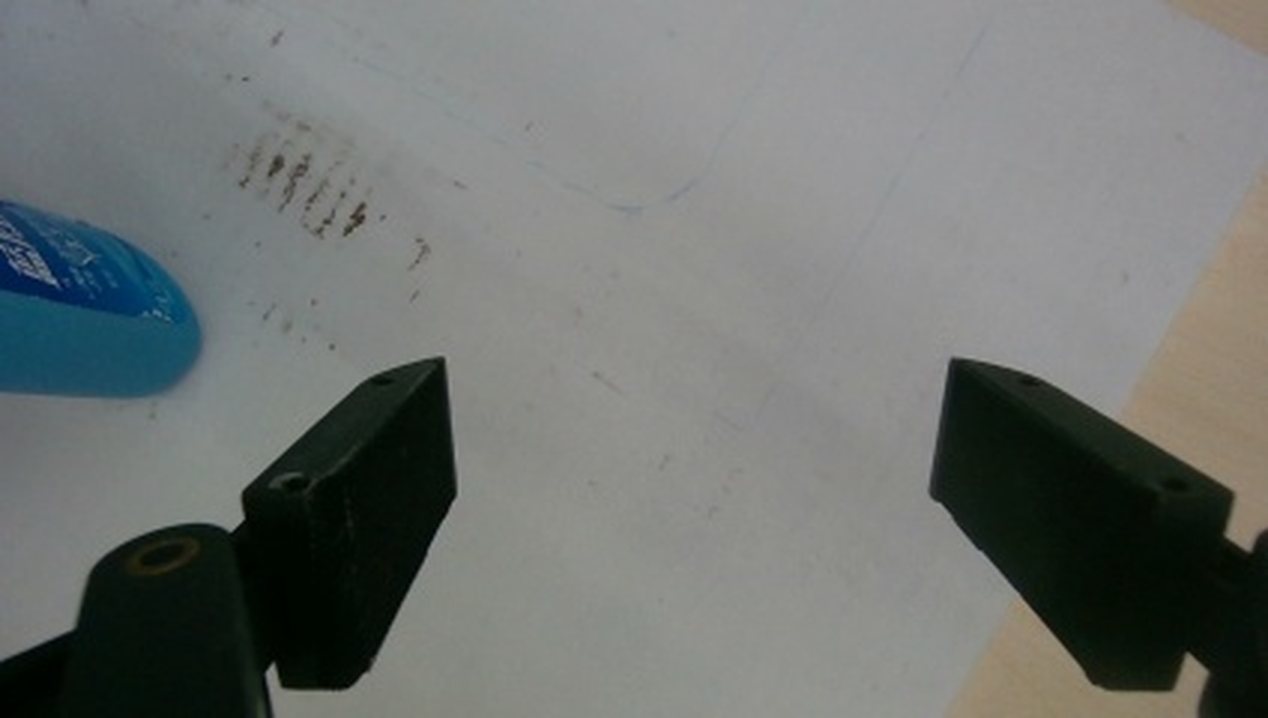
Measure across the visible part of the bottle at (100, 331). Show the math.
Real size ≈ 6.4 cm
Opposite edges: (100, 231), (100, 396)
Apparent size = 396 - 231 = 165 px
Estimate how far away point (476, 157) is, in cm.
28.0
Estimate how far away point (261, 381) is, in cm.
27.4
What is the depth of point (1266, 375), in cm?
25.5
